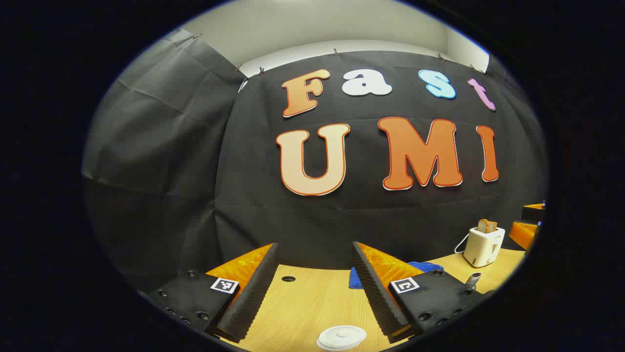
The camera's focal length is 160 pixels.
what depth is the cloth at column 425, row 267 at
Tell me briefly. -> The camera is 40.6cm from the cloth at column 425, row 267.
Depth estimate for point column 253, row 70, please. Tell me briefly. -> That's 89.3cm.
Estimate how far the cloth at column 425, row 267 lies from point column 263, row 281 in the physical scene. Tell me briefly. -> Roughly 63.7cm in a straight line.
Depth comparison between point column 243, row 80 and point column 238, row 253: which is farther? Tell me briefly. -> Point column 243, row 80 is more distant.
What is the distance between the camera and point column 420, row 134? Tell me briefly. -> The camera is 49.7cm from point column 420, row 134.
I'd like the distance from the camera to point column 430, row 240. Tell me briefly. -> Maybe 47.9cm.
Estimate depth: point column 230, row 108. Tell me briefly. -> Depth: 78.7cm.
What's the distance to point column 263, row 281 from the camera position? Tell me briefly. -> It's 9.0cm away.
